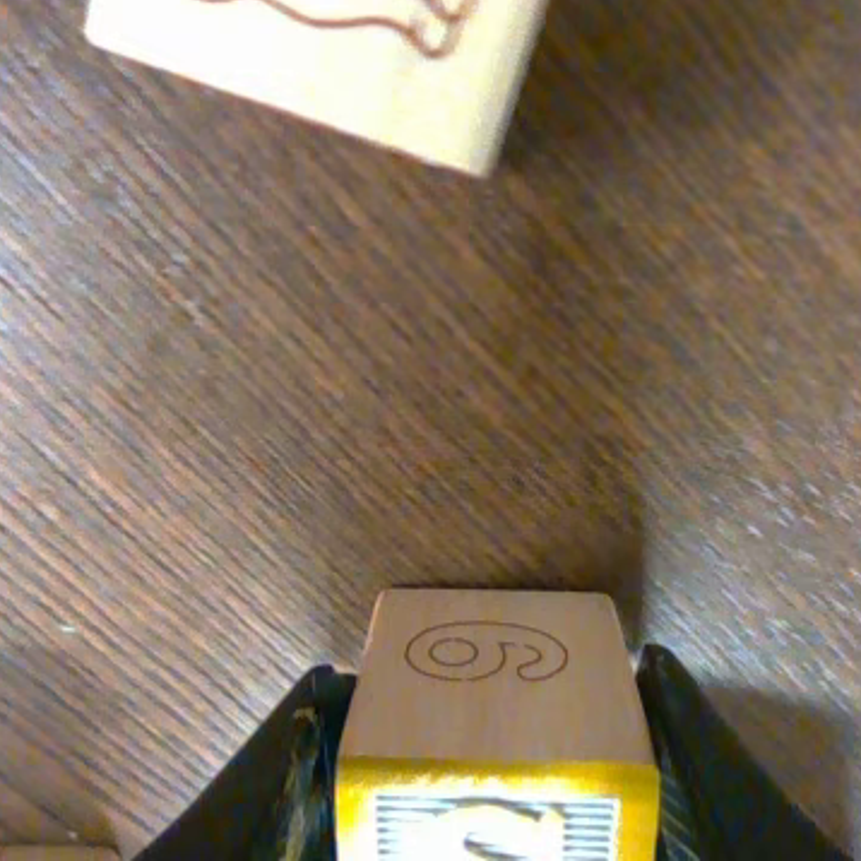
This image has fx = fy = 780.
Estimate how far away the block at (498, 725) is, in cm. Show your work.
Physical size ≈ 2.9 cm
Edges: (347, 725), (645, 725)
Size in pixels = 645 − 347 = 298 px
Depth = focal length × physical size ÷ size in pixels = 780 × 2.9 ÷ 298 = 7.6 cm
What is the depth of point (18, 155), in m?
0.086
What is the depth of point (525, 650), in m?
0.086
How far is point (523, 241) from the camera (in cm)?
8.9
